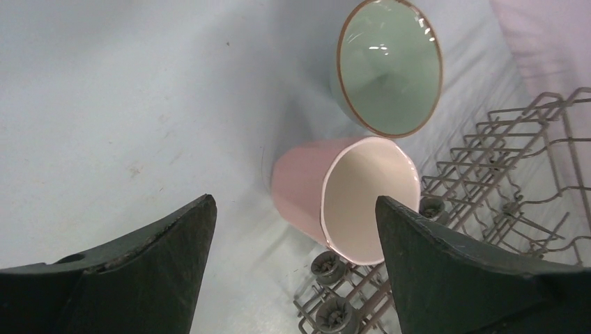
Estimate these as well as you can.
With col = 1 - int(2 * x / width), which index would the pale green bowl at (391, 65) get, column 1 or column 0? Column 0
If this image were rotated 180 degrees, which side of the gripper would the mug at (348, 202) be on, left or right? Left
